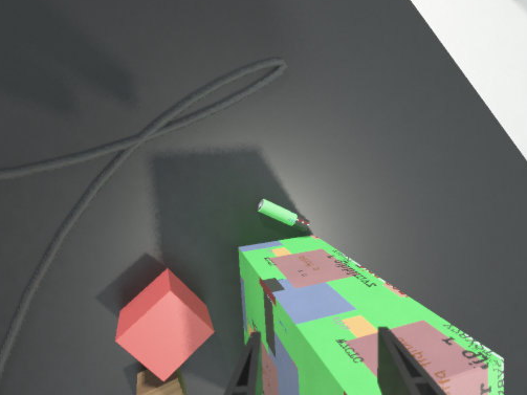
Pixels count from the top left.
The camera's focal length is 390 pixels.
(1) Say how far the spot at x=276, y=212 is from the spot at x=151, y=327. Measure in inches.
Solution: 4.6
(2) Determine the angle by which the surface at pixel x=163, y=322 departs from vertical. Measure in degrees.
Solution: 90
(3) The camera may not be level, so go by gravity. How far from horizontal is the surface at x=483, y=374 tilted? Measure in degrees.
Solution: 1
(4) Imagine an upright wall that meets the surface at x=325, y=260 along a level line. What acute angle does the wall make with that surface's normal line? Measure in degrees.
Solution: 90
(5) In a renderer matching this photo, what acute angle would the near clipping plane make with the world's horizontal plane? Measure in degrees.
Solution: 19
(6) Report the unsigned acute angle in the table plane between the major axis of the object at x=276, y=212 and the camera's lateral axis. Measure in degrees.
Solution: 27
